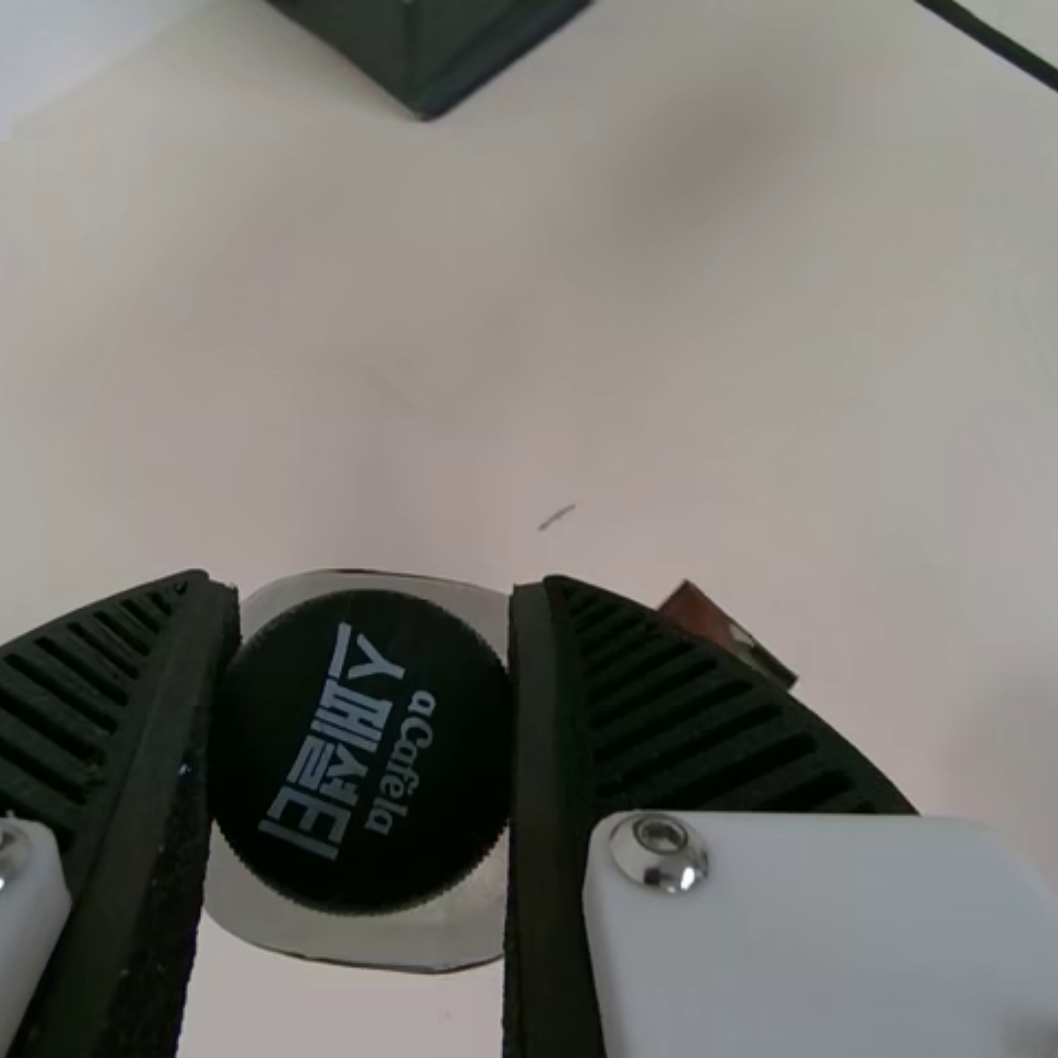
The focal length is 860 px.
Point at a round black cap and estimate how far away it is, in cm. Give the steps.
Pixel: (362, 717)
Opposite edges: (360, 591), (360, 911)
Size in pixels = 911 - 591 = 320 px
Real size ~ 3.7 cm
Distance from the camera = focal length * real size / size in pixels = 860 * 3.7 / 320 = 9.9 cm
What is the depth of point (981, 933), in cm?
6.1
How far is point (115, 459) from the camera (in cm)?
35.5
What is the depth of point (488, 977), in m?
0.297
